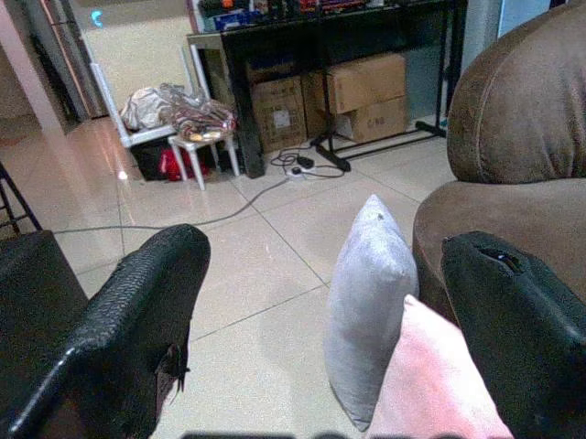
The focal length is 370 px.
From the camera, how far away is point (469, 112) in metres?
0.725

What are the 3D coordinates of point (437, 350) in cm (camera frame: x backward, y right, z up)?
(-50.2, 19.2, -18.0)

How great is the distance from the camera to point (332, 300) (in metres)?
0.741

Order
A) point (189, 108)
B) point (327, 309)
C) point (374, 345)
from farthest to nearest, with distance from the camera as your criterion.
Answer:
point (189, 108) > point (327, 309) > point (374, 345)

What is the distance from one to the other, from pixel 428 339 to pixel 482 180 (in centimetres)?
39.9

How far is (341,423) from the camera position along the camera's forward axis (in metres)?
0.768

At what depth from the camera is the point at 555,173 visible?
29.43 inches

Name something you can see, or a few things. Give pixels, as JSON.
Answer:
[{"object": "cardboard boxes", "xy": [366, 91]}]

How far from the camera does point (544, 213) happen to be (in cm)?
59.6

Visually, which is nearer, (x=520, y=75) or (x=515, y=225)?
(x=515, y=225)

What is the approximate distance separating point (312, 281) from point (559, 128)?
0.746 meters

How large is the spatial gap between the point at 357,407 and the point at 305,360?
19.9 centimetres

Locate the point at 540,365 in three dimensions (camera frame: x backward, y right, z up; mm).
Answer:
(-66, 43, -26)

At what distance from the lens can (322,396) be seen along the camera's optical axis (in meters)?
0.828

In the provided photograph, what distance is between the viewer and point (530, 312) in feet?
0.222

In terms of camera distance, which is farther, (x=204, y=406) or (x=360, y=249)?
(x=204, y=406)

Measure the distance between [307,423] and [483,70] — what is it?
31.46 inches

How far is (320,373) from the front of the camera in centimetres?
87.9
